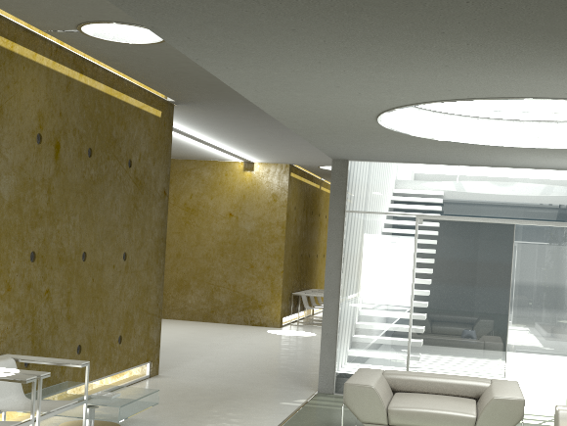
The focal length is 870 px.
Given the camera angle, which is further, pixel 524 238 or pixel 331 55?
pixel 524 238

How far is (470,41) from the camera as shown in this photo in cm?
413

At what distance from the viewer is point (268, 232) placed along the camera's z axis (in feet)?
57.3

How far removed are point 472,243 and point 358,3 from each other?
635cm

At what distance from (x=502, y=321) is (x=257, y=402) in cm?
286

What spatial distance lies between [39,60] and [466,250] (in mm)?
4921

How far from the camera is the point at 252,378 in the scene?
10704 mm

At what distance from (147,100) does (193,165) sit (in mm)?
8038

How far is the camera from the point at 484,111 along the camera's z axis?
768cm

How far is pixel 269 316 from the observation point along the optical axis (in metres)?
17.4

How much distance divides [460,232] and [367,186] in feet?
3.90

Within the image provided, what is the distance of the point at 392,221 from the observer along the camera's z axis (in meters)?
9.84

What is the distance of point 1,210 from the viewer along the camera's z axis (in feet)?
22.8

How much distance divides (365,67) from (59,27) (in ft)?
10.6

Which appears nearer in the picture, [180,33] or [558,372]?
[180,33]

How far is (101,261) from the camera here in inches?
347

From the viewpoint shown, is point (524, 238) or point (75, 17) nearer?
point (75, 17)

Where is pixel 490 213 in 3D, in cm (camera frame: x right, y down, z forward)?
(231, 1, 962)

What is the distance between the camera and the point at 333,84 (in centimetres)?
546

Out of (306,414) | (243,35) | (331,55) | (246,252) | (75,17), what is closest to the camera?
(243,35)

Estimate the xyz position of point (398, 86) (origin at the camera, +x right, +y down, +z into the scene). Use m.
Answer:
(0.71, -0.78, 5.38)

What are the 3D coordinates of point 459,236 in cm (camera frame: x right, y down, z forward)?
(198, 26, 964)

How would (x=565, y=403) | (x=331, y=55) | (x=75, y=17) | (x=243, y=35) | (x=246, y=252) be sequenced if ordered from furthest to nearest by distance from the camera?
1. (x=246, y=252)
2. (x=565, y=403)
3. (x=75, y=17)
4. (x=331, y=55)
5. (x=243, y=35)
